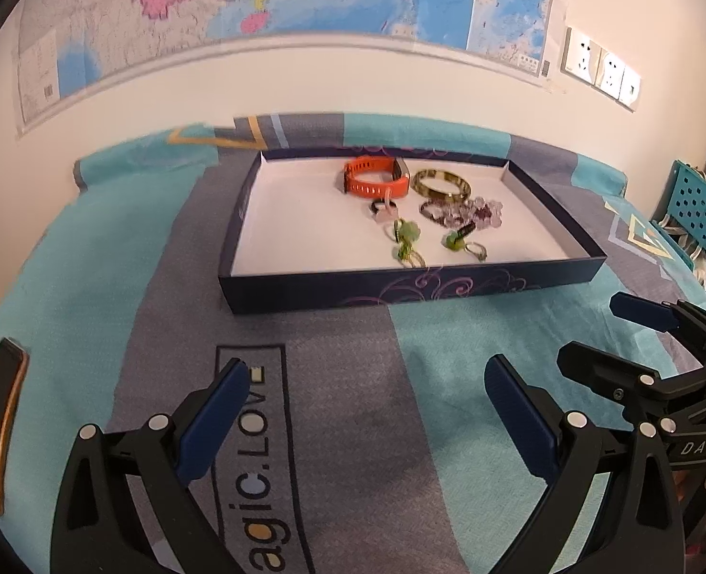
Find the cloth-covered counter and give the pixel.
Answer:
(125, 265)

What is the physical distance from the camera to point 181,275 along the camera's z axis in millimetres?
184

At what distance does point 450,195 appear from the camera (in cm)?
25.8

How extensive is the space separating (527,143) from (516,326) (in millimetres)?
359

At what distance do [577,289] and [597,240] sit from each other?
4.72 inches

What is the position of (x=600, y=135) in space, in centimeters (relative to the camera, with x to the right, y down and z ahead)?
(47.5, -29.0, 35.6)

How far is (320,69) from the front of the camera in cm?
29.1

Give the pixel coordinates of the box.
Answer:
(410, 288)

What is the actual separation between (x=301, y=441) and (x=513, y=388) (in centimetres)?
9.3

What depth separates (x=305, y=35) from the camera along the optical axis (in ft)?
0.83

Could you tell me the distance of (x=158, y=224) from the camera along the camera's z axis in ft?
0.74

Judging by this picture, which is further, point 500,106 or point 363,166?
point 500,106

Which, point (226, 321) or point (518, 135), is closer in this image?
point (226, 321)

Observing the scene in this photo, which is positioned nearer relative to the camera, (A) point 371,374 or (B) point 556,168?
(A) point 371,374

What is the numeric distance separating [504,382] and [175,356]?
6.38 inches

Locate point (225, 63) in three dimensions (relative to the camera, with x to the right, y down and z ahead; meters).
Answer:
(-0.166, -0.277, 0.264)

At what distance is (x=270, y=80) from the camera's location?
29.2cm

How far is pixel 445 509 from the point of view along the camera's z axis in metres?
0.10

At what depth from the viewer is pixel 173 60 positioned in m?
0.24
